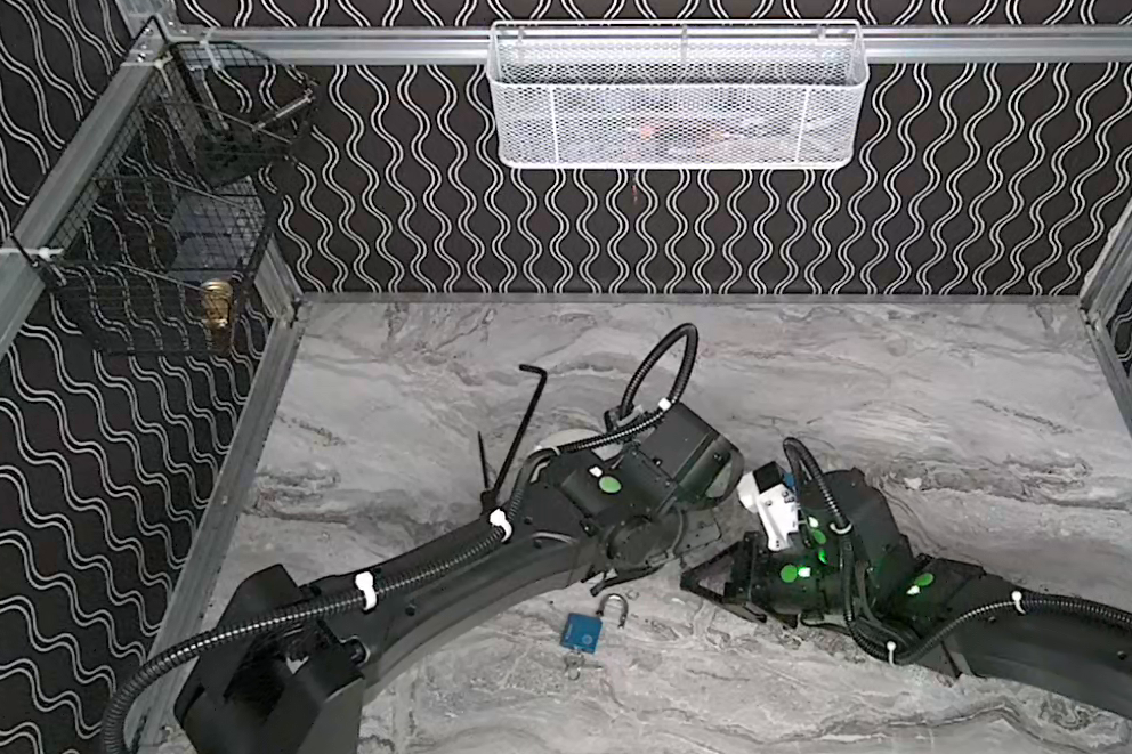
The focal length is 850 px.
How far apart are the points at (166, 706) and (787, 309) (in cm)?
89.4
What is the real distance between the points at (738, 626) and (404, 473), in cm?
44.3
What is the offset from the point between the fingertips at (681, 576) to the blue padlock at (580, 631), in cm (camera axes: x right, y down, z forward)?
-10.5, 7.7, 8.3
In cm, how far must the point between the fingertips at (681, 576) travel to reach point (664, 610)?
12.1
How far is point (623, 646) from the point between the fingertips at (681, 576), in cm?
13.8
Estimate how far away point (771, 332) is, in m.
1.195
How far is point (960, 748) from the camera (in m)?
0.845
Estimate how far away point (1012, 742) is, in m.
0.848
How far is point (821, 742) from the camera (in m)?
0.846
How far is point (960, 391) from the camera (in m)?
1.121
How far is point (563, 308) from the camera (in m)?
1.219
